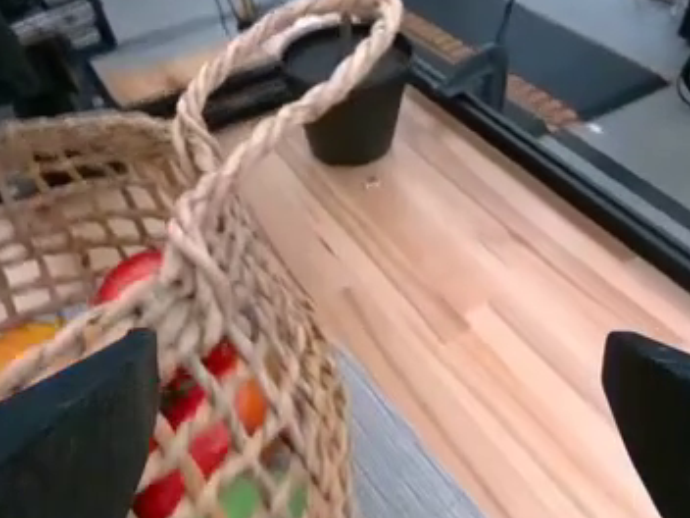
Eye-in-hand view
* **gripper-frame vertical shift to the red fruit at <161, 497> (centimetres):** 9.4 down
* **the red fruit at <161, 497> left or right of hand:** left
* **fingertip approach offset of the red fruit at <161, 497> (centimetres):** 7.1
